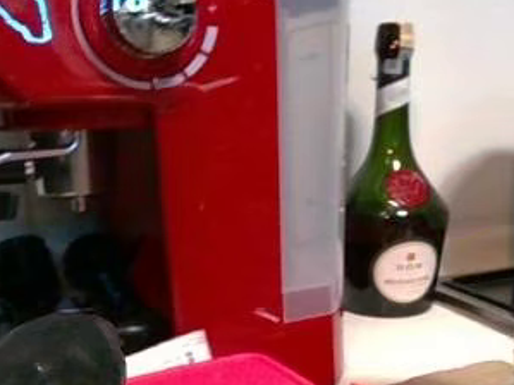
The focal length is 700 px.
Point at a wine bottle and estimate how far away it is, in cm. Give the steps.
Pixel: (396, 215)
Endpoints: (395, 315), (400, 25)
Span in pixels = √((400 - 395)² + (315 - 25)²) = 290 px
Real span ≈ 23.2 cm
Distance from the camera = focal length · real span / span in pixels = 700 · 23.2 / 290 = 56.0 cm
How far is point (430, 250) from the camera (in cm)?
56.6
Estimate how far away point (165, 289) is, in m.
0.404
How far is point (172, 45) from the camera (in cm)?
35.0
